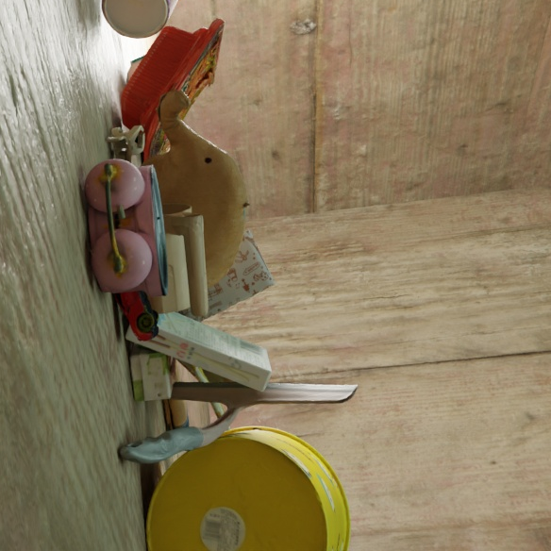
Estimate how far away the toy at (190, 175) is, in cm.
97.0
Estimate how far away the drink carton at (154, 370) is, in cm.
96.4
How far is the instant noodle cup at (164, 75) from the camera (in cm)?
111.0
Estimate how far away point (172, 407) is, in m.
1.26
